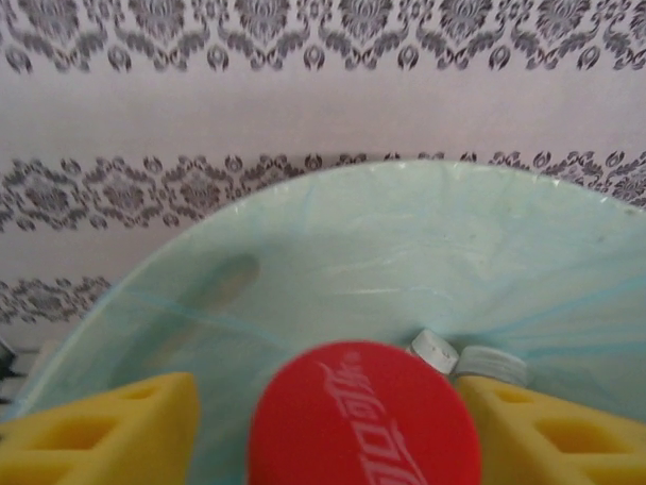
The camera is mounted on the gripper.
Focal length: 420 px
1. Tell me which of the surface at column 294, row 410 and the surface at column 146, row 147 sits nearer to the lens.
Looks like the surface at column 294, row 410.
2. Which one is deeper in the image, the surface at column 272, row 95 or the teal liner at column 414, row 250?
The surface at column 272, row 95, it's more distant.
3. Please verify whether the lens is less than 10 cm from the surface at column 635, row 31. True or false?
False.
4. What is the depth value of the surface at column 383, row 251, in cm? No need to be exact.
23 cm, roughly.
